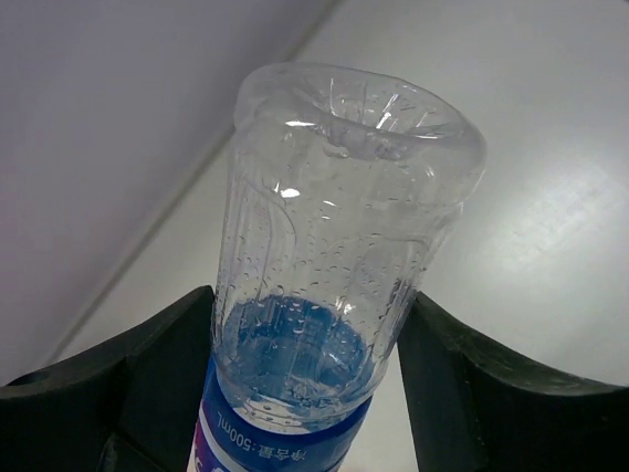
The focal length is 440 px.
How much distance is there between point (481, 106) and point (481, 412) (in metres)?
0.40

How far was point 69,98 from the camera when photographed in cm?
51.2

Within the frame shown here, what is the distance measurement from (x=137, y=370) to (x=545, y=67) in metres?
0.42

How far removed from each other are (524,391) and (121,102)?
58.6 centimetres

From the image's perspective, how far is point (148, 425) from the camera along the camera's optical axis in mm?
91

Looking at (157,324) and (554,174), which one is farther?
(554,174)

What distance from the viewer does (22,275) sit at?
0.67 metres

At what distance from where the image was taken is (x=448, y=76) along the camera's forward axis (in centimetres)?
44.3

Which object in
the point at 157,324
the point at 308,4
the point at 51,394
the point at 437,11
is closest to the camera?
the point at 51,394

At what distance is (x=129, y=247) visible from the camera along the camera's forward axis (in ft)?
2.37

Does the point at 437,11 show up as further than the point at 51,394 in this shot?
Yes

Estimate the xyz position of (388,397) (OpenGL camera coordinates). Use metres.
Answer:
(0.069, -0.150, -0.404)

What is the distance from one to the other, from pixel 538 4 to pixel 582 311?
0.28 metres

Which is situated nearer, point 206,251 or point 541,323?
point 541,323

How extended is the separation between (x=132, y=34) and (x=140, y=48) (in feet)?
0.06

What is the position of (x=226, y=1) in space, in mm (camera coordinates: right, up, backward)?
(-104, 276, -514)

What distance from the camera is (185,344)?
0.378 ft

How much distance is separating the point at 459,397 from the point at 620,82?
38.1 cm

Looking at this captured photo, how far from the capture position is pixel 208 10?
1.681 feet

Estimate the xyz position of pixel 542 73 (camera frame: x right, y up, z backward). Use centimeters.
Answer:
(20.4, 14.6, -38.7)

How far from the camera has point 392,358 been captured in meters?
0.41

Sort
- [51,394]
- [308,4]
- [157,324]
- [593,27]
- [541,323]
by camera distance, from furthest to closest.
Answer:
[308,4] > [593,27] > [541,323] > [157,324] > [51,394]

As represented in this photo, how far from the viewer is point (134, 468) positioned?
8.4cm
